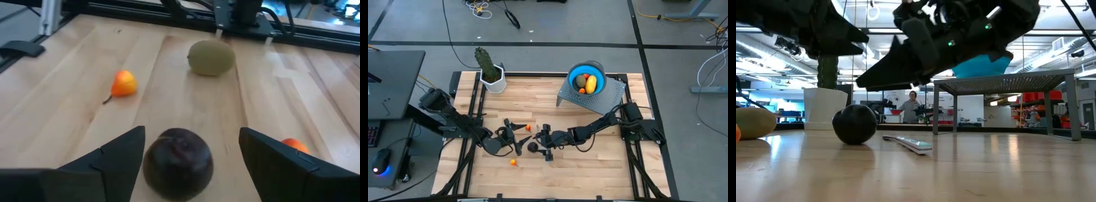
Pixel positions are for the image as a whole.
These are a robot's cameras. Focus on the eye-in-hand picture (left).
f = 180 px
> Relative to the gripper's current aim, how far over and up or down is the dark purple ball at (178, 157) (cm)? Answer in a sentence.
To line the gripper up with the dark purple ball at (178, 157), it should move 1.0 cm left and 2.6 cm down.
